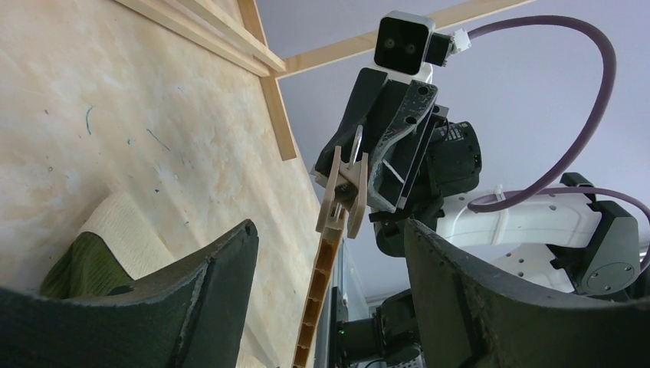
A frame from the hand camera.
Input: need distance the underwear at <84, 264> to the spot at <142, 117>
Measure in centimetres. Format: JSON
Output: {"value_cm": 11.7}
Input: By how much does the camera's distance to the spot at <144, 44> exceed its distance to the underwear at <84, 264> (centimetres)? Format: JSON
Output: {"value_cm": 10.5}
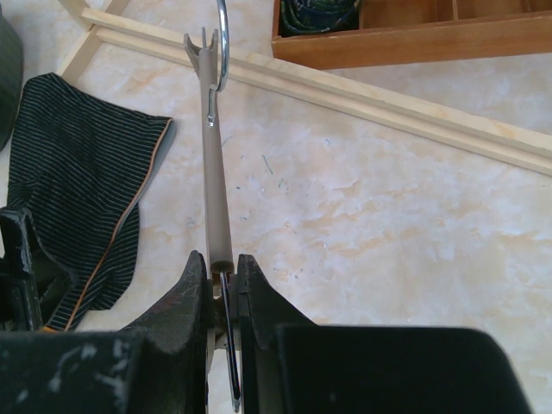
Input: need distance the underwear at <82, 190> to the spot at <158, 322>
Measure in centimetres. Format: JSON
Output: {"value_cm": 37.0}
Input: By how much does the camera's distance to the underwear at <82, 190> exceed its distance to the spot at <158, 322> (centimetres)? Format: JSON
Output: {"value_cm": 31.5}
